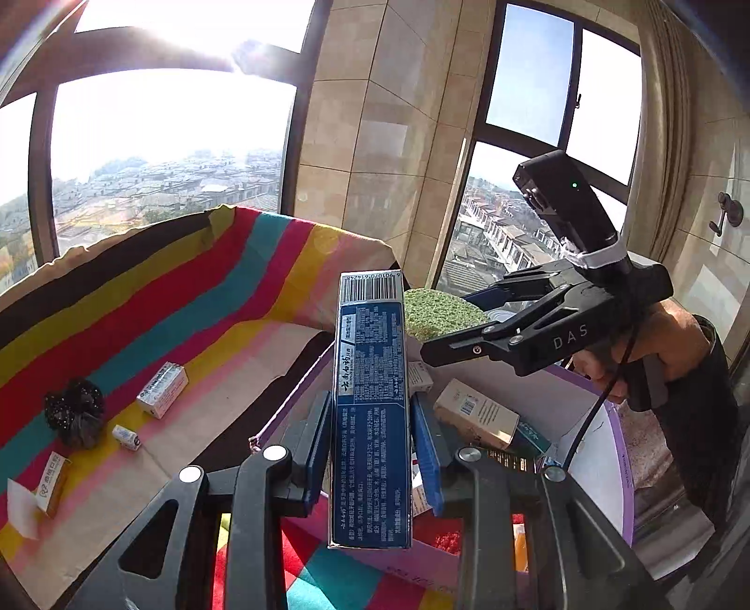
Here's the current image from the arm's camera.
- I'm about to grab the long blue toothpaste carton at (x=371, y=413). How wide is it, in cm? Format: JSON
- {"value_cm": 2.8}
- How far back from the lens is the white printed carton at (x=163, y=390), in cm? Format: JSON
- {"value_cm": 25.9}
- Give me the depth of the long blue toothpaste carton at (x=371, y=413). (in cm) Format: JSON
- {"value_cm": 10.4}
